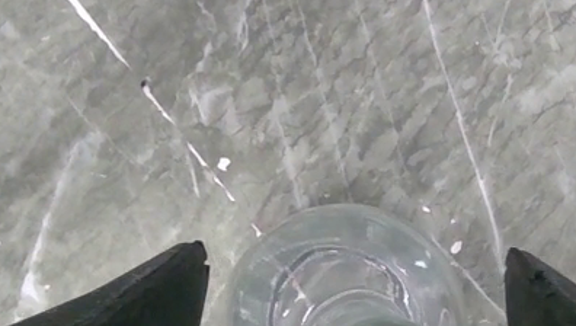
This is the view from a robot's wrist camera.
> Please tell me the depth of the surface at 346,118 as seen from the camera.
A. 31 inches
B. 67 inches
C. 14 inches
C
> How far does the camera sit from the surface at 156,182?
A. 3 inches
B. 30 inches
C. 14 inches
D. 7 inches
C
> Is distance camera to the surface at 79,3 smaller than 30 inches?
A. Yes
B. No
A
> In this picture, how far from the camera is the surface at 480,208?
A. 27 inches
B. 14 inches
B
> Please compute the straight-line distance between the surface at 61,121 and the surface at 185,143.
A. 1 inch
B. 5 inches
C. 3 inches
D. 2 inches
C
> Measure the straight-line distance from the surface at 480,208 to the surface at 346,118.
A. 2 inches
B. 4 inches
B
